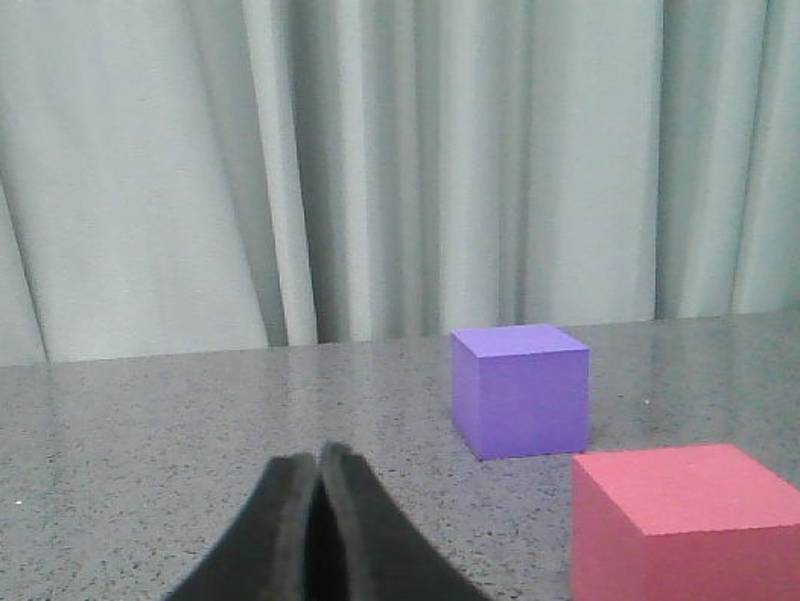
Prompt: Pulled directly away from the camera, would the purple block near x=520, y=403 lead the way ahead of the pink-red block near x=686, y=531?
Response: yes

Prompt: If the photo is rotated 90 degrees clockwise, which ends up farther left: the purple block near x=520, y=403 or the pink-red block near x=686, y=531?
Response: the pink-red block

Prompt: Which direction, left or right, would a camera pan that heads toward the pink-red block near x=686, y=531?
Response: right

